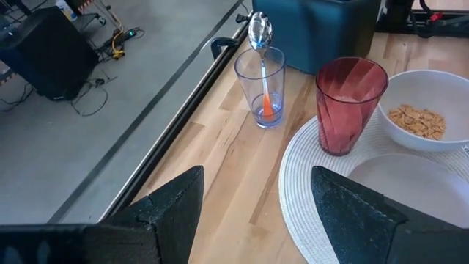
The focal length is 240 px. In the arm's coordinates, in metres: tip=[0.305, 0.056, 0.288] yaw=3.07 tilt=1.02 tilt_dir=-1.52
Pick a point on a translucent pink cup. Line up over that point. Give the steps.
Translucent pink cup: pixel (352, 79)
Going straight down, the gripper lands: below the image
Gap right in the image ≈ 0.135 m
Gap up in the image ≈ 0.230 m
Image right, in the arm's axes = (cos(yaw), sin(yaw)) = (cos(3.07), sin(3.07)) = (-0.997, 0.072)
Image up, in the arm's axes = (-sin(yaw), cos(yaw)) = (-0.072, -0.997)
Move = gap right × image right + gap up × image up = 0.135 × (-0.997, 0.072) + 0.230 × (-0.072, -0.997) = (-0.151, -0.220) m
Goal = tip + move = (0.305, 0.056) + (-0.151, -0.220) = (0.154, -0.164) m
Distance to move = √((-0.151)² + (-0.220)²) = 0.267 m
Lined up before moving (within 0.02 m)? 0.267 ≥ 0.02, so no
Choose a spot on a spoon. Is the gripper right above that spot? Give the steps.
Spoon: pixel (259, 30)
Going straight down, the gripper lands: below the image
Gap right in the image ≈ 0.006 m
Gap up in the image ≈ 0.344 m
Image right, in the arm's axes = (cos(yaw), sin(yaw)) = (cos(3.07), sin(3.07)) = (-0.997, 0.072)
Image up, in the arm's axes = (-sin(yaw), cos(yaw)) = (-0.072, -0.997)
Move = gap right × image right + gap up × image up = 0.006 × (-0.997, 0.072) + 0.344 × (-0.072, -0.997) = (-0.031, -0.343) m
Goal = tip + move = (0.305, 0.056) + (-0.031, -0.343) = (0.274, -0.287) m
Distance to move = √((-0.031)² + (-0.343)²) = 0.344 m
Lined up (within 0.02 m)? 0.344 ≥ 0.02, so no
